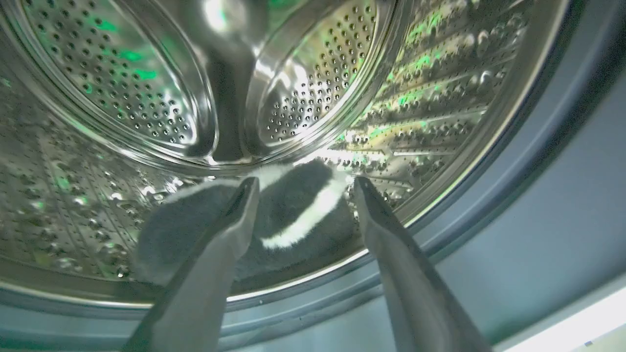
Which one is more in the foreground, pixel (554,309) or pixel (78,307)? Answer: It's pixel (554,309).
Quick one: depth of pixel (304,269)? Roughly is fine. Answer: Approximately 8 in.
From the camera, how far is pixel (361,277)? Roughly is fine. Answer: About 7 in.
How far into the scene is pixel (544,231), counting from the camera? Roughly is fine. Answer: Maybe 5 in.
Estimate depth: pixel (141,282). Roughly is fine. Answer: The camera is 7 in from pixel (141,282).
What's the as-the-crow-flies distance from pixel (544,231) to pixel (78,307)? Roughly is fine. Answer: Around 10 in.
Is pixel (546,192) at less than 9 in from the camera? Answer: yes
